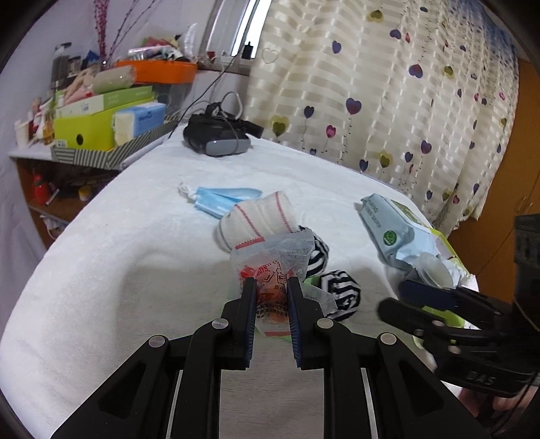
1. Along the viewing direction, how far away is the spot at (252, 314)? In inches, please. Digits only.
3.6
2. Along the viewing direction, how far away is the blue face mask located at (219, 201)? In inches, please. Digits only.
9.5
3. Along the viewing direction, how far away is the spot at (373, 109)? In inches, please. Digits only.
23.1
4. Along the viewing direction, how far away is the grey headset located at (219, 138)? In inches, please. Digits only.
14.6
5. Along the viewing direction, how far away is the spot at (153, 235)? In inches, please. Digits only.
8.0
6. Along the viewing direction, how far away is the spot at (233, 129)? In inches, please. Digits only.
15.5
